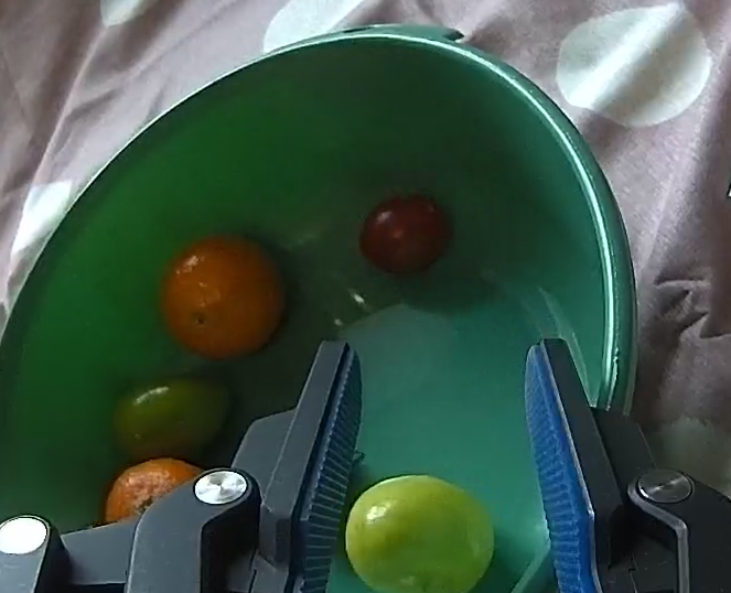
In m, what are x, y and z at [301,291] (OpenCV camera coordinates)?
(-0.024, -0.002, 0.253)

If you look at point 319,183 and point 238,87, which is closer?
point 238,87

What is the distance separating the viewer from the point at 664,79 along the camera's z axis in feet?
0.758

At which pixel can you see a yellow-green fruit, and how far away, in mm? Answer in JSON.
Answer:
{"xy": [419, 537], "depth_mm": 155}

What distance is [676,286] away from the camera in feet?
0.599

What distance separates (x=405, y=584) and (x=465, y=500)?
0.085 feet

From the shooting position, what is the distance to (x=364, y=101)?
8.25 inches

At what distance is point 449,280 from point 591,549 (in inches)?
6.24

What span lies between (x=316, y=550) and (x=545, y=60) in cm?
23.2

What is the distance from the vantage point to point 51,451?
0.711 ft

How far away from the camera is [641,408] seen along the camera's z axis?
173 mm

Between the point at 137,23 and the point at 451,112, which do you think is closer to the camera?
the point at 451,112

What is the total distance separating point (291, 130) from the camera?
0.227 metres

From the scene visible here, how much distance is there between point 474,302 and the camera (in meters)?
0.221

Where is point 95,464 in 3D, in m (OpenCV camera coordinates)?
(-0.098, 0.063, 0.229)

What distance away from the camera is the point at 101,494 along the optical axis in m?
0.225

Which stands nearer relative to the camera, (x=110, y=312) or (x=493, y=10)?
(x=110, y=312)

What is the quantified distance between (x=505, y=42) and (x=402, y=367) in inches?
5.81
